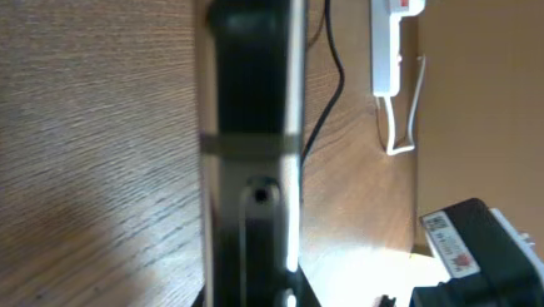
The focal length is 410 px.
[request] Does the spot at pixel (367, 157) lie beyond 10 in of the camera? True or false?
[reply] true
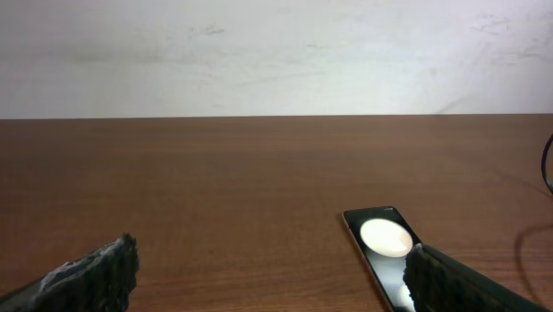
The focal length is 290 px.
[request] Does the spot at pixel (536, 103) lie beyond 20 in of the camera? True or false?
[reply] true
